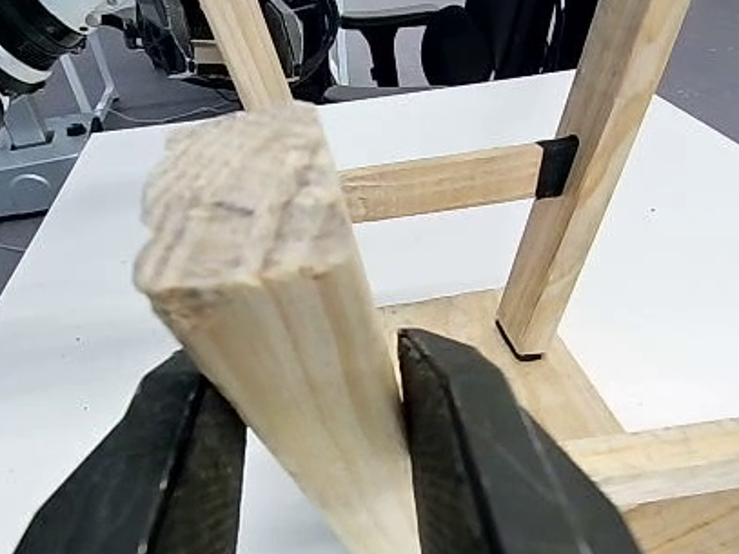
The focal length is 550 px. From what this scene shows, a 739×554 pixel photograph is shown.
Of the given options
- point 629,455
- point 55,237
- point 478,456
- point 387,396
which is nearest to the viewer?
point 478,456

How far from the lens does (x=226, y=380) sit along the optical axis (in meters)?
0.07

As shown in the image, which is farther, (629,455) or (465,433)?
(629,455)

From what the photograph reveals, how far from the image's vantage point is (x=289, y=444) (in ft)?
0.28

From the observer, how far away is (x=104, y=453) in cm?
6.3

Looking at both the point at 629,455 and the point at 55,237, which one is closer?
the point at 629,455

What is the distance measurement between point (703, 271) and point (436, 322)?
199 mm

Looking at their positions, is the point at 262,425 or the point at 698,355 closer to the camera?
the point at 262,425

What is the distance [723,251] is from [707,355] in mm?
113

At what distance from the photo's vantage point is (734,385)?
1.067ft

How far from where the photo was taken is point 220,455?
0.07 m

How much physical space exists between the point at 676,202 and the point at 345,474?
18.53 inches

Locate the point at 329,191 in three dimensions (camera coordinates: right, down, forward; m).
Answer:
(-0.006, -0.011, 0.075)

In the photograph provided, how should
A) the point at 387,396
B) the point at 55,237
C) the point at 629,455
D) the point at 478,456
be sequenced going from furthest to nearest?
the point at 55,237, the point at 629,455, the point at 387,396, the point at 478,456

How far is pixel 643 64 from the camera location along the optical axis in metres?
0.21

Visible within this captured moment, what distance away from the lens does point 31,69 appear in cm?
37.4

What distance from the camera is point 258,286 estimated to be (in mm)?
64

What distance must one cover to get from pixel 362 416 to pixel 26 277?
1.611 ft

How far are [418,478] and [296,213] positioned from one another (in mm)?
45

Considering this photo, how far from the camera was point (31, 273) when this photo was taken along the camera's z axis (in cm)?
47.6

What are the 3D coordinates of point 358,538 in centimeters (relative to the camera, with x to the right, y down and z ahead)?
(-0.2, 5.7, 11.6)

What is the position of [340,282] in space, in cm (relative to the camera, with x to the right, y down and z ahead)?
(-0.4, 0.1, 6.7)
